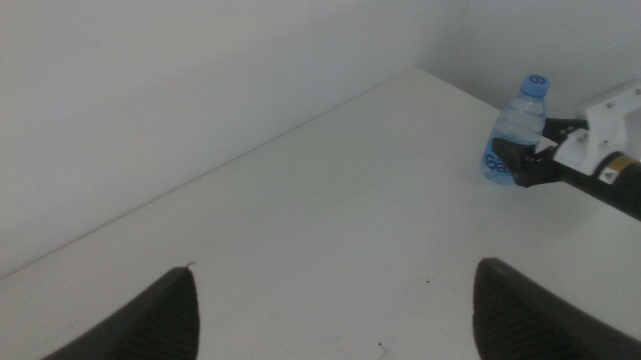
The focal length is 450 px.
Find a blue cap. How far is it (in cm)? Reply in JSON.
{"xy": [535, 85], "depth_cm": 55.7}
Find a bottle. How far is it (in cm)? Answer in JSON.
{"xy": [519, 124], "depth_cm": 59.1}
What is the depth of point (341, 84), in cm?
80.4
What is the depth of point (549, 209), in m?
0.639
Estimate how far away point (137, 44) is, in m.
0.527
